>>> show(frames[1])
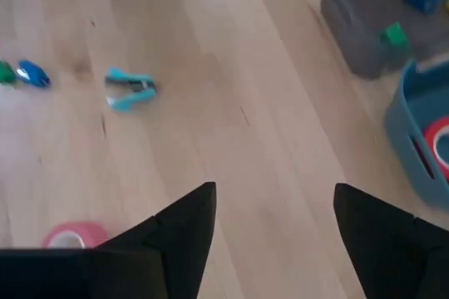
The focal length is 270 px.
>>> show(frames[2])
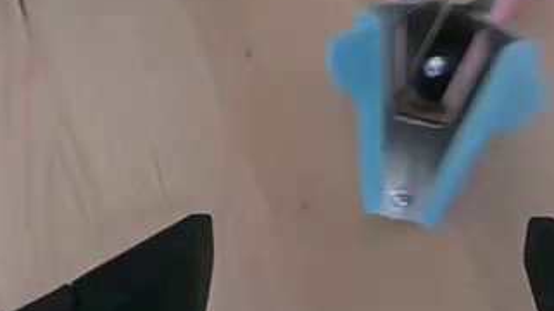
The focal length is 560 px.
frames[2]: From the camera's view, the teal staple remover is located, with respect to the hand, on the right.
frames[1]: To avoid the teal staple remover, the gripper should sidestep right.
